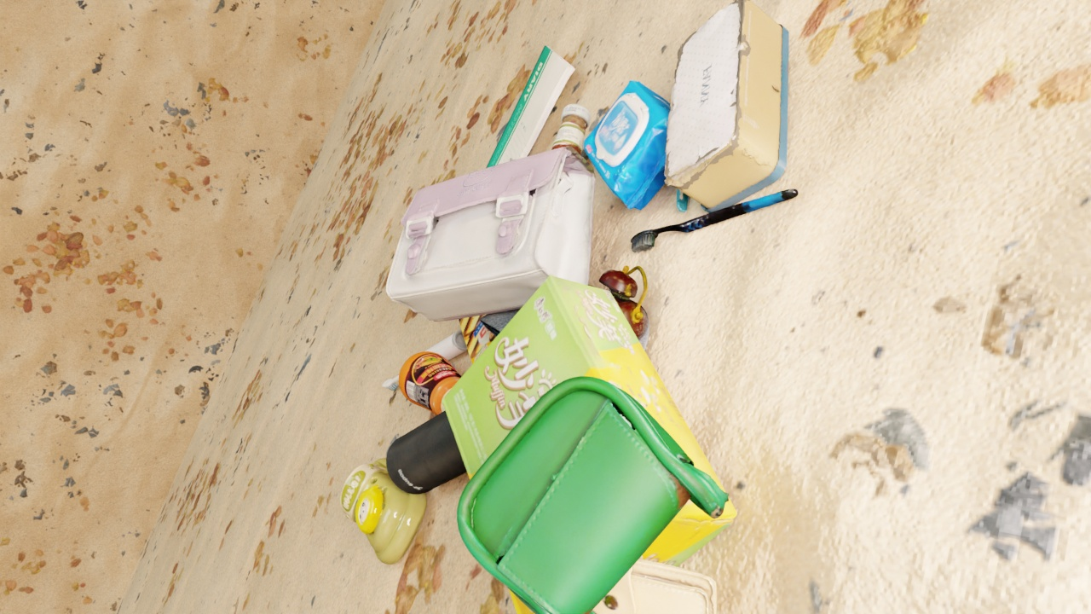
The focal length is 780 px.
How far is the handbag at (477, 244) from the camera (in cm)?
77.7
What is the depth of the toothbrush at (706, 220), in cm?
64.5
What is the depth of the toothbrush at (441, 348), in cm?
102.8
